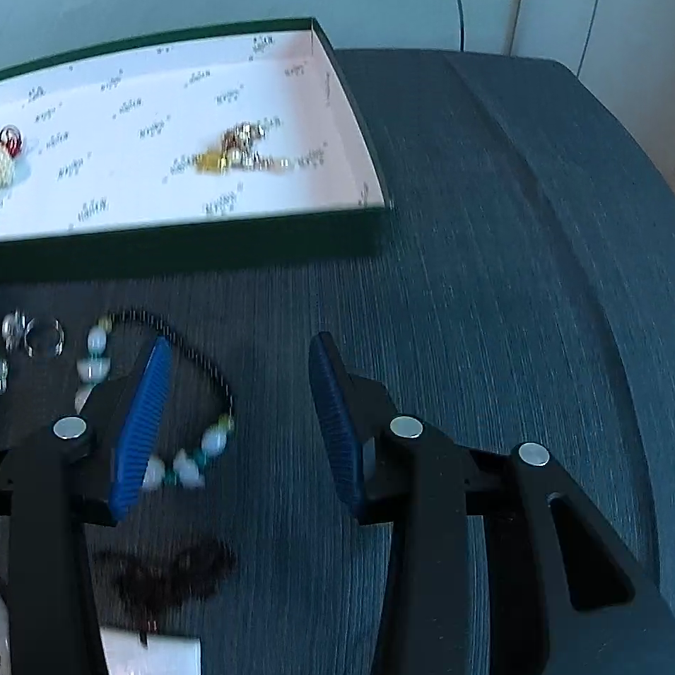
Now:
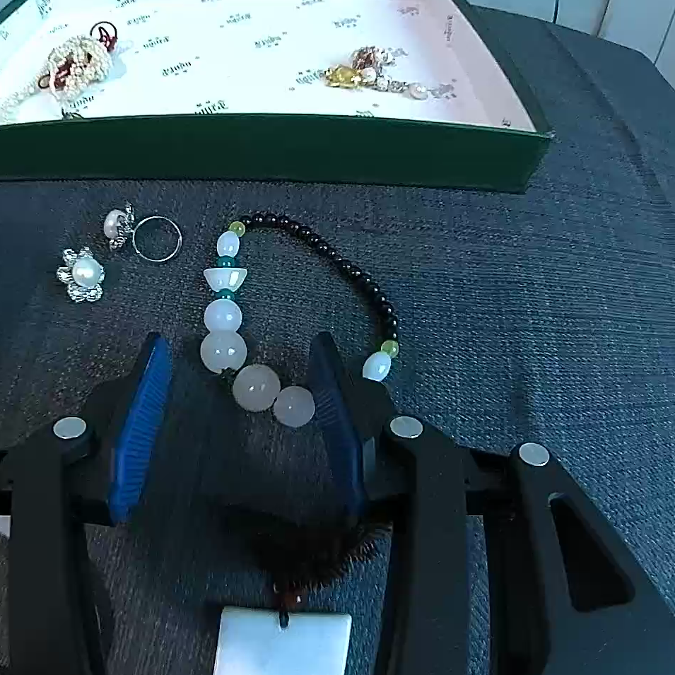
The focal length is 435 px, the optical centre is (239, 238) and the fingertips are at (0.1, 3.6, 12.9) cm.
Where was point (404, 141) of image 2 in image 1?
[251, 232]
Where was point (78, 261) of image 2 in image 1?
out of view
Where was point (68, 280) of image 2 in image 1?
out of view
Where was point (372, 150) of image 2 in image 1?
[223, 243]
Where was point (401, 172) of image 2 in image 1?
[253, 256]
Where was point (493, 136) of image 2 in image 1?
[331, 217]
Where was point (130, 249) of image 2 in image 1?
[24, 348]
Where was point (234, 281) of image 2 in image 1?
[100, 372]
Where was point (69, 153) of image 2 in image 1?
out of view
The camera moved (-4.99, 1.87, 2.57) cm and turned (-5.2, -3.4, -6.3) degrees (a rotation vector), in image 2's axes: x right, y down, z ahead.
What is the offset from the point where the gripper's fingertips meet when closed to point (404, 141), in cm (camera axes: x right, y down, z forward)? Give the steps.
In image 1: (251, 232)
Lens distortion: too large to triangulate
Depth by eye ≈ 15.0 cm
Right of the camera ≈ 6.1 cm
Down from the camera ≈ -3.6 cm
From the fingertips = (right, down, depth) − fingertips = (6.1, -3.6, 15.0) − (0.1, 3.6, 12.9) = (6.0, -7.2, 2.1) cm
Would closing now pinch that exact spot? no
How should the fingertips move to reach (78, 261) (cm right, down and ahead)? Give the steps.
In image 1: out of view, so can't triangulate
Depth by eye ≈ 14.4 cm
Right of the camera ≈ -5.6 cm
Down from the camera ≈ 0.8 cm
From the fingertips = (right, down, depth) − fingertips = (-5.6, 0.8, 14.4) − (0.1, 3.6, 12.9) = (-5.7, -2.8, 1.5) cm
Would closing now pinch that exact spot? no
